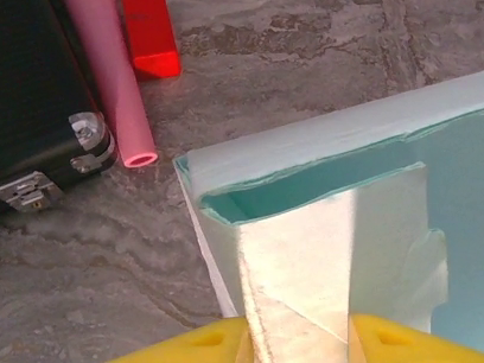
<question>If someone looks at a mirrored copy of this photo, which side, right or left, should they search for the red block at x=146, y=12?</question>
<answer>right</answer>
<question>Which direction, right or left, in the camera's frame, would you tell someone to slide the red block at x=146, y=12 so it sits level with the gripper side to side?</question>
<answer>right</answer>
